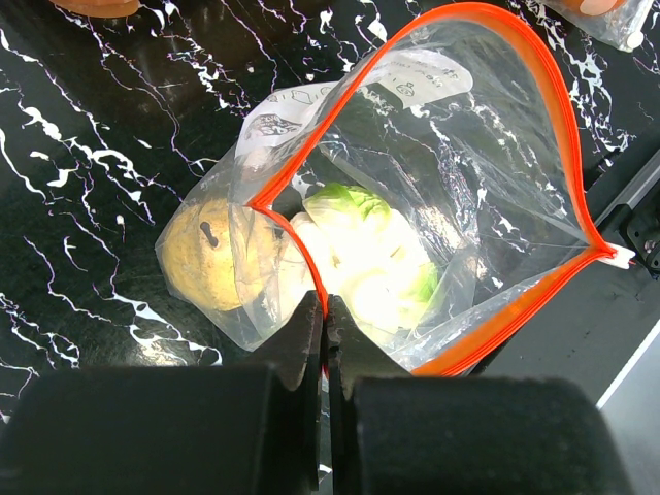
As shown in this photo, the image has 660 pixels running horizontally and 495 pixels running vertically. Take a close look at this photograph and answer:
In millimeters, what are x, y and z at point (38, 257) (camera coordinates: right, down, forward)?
(-203, 4, 276)

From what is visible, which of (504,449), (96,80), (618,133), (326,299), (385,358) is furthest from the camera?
(618,133)

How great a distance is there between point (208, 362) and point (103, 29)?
259 millimetres

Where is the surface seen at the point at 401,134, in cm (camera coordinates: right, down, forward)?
(6.0, -10.1, 34.6)

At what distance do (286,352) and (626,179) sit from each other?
48.6 centimetres

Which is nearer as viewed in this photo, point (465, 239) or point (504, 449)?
point (504, 449)

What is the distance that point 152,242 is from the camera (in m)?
0.297

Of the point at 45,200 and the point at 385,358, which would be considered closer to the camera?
the point at 385,358

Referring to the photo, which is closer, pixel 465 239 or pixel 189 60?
pixel 189 60

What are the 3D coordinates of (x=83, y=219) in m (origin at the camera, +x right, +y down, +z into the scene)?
(-0.177, -0.023, 0.285)

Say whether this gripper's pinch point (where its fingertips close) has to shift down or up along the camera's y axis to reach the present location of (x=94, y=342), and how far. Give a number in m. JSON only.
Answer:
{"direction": "down", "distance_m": 0.046}

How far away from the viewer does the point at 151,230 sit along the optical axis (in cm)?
29.7

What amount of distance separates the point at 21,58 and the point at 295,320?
305 millimetres

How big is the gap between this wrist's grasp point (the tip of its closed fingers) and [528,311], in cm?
10.5

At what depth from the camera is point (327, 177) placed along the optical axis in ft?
0.992

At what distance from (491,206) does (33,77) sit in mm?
375

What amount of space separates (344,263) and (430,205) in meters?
0.127

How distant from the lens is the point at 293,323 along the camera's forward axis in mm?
111

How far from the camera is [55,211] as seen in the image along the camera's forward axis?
11.02 inches

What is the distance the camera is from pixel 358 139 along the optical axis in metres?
0.330

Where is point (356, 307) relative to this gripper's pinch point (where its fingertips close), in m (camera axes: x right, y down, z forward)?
(0.017, 0.016, 0.105)

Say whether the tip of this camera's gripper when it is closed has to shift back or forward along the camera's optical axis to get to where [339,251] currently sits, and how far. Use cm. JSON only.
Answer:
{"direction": "forward", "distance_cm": 10.5}

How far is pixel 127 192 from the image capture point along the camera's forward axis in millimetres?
293

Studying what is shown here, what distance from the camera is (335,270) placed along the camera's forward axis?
0.831 feet

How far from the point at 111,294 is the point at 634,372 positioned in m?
0.506

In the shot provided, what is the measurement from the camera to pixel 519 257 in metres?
0.374

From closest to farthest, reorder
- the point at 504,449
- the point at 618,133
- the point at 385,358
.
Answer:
the point at 504,449
the point at 385,358
the point at 618,133
